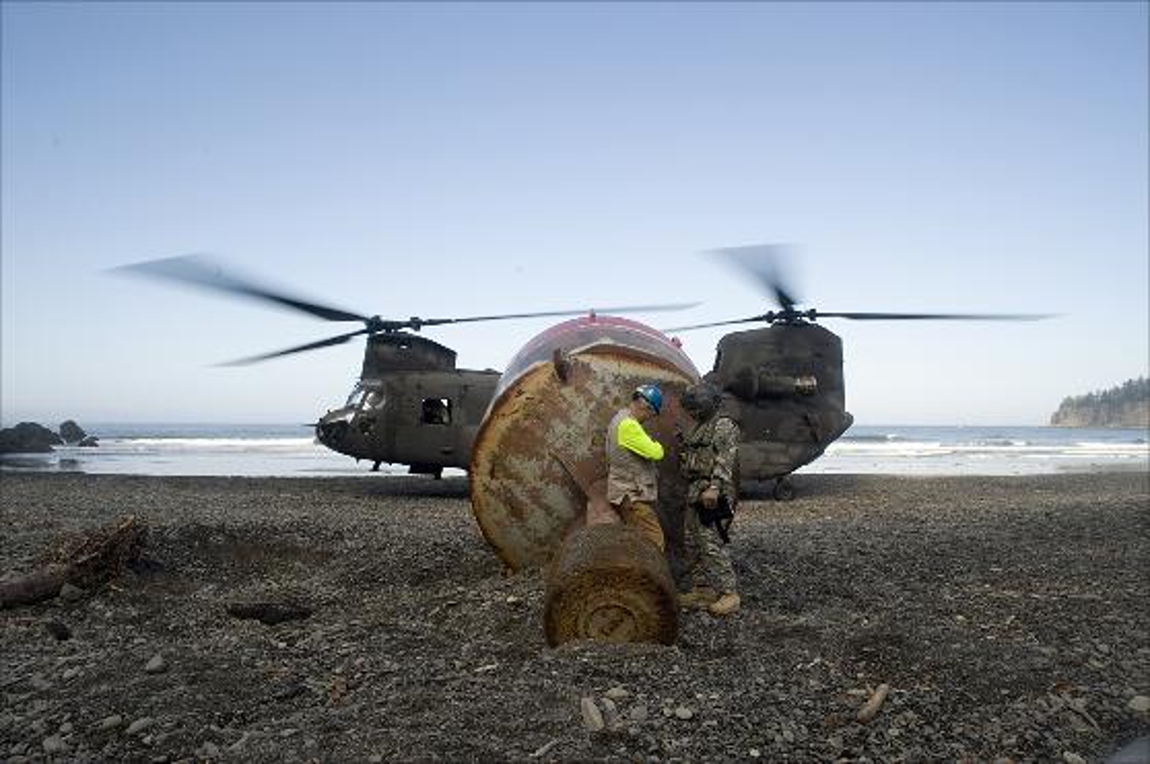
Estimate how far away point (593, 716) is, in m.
4.04
